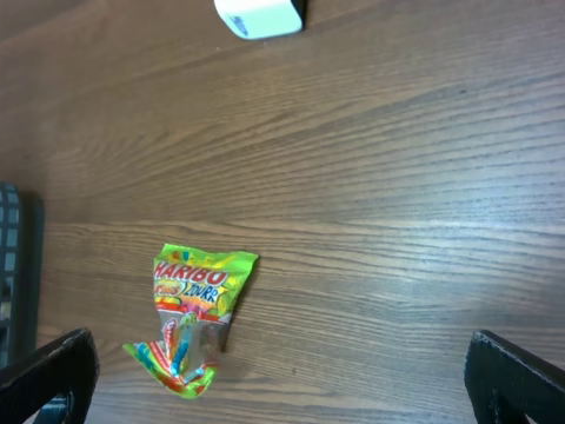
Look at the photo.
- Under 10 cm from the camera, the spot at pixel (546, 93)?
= No.
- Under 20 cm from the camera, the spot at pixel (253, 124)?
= No.
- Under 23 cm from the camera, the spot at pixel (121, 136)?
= No.
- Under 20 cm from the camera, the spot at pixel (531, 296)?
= No.
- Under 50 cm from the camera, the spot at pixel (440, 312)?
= Yes.
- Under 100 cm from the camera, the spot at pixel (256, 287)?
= Yes.
